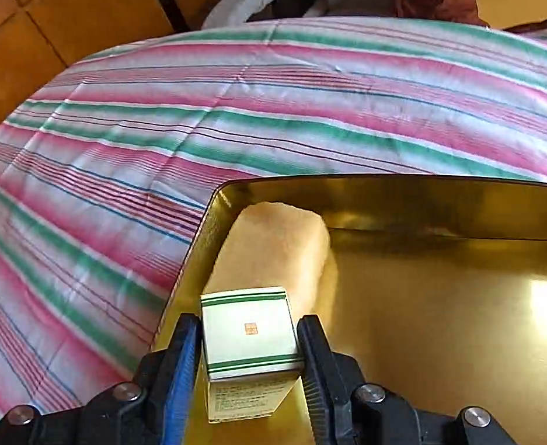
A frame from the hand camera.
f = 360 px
**How far away does the spot at pixel 44,229 sit from the point where this was shot?
A) 69mm
B) 151mm
C) 718mm
D) 329mm**
D

**Check whether the distance from the camera to the spot at pixel 456,426 is below 40mm.
A) No
B) Yes**
A

**In the actual world, the spot at pixel 349,9 is how far from the spot at pixel 456,426?
A) 2657mm
B) 923mm
C) 1566mm**
B

